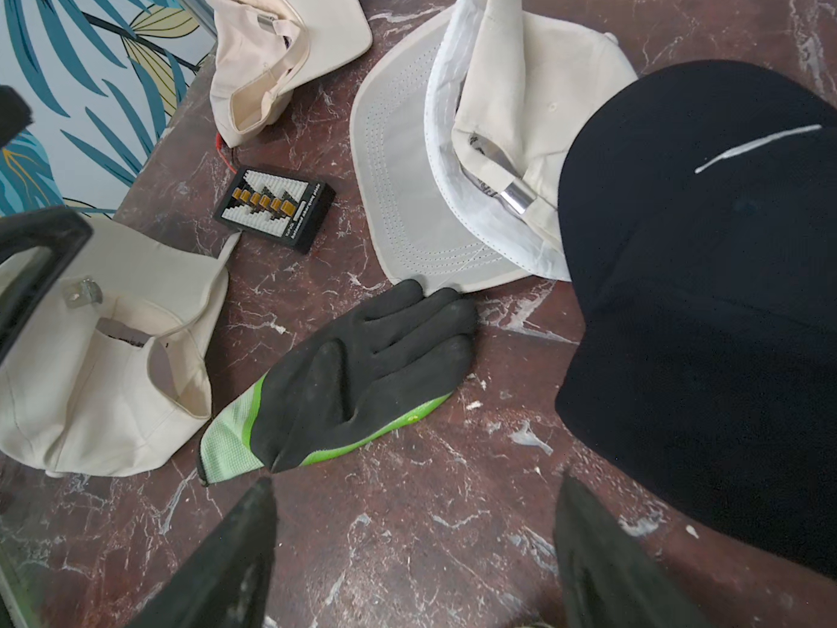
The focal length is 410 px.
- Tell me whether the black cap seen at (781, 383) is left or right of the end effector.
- Right
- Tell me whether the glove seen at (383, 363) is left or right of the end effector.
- Left
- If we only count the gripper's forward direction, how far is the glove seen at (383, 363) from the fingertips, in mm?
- Approx. 168 mm
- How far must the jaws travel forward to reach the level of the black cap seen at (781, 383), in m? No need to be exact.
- Approx. 0.03 m
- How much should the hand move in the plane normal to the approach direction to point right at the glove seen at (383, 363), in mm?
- Left 22 mm; down 99 mm
